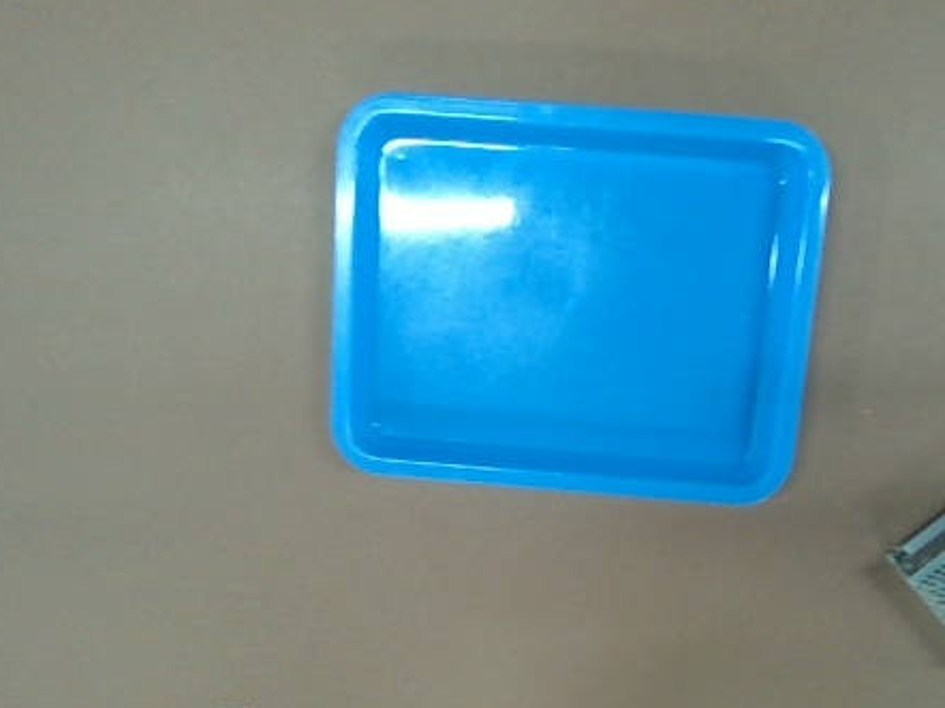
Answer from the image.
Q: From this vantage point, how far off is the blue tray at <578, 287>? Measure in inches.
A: About 23.7 in from the camera.
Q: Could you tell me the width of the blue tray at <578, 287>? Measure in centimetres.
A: Something like 33.2 cm.
